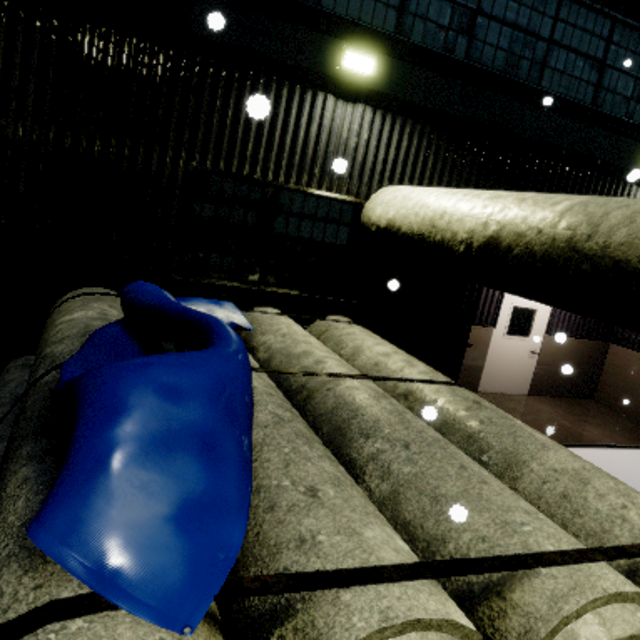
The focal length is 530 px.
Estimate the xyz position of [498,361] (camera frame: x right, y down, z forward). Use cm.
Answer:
(399, 91, 1221)

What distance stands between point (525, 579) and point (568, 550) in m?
0.30

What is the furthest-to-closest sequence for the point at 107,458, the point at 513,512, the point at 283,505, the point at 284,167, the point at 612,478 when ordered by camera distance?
the point at 284,167
the point at 612,478
the point at 513,512
the point at 283,505
the point at 107,458

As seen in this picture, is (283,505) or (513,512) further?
(513,512)

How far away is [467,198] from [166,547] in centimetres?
500

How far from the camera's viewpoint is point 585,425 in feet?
37.3

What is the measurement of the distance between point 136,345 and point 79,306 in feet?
5.96

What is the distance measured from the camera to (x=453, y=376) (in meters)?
9.19

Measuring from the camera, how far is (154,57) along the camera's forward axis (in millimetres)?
6196

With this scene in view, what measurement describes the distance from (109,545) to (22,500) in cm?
76

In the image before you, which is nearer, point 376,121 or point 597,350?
point 376,121

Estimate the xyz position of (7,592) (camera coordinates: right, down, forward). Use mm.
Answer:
(-1093, 944, 1872)

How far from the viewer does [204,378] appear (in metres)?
2.70

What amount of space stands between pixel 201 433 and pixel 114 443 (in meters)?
0.40

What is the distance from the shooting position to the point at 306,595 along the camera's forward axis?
2.19m

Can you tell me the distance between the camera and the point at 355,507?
2754 mm

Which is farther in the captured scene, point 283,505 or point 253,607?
point 283,505

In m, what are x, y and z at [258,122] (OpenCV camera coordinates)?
(-0.82, -2.59, 6.85)

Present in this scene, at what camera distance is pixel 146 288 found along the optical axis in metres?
4.70

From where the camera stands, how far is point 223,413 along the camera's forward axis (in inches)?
104

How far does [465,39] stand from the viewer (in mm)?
7825

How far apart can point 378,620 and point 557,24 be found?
927 centimetres

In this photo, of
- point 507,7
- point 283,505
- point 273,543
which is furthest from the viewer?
point 507,7
